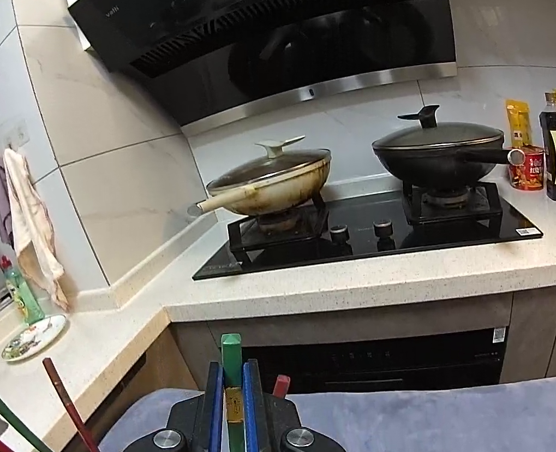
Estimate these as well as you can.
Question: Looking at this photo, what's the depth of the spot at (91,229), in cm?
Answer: 67.6 cm

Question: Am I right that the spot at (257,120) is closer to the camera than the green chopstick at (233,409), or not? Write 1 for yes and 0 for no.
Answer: 0

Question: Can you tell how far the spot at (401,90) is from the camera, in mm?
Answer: 927 mm

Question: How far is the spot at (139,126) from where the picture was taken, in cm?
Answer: 91.2 cm

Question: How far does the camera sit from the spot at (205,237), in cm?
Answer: 106.1 cm

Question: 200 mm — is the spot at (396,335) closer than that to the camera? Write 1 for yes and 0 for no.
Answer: 0

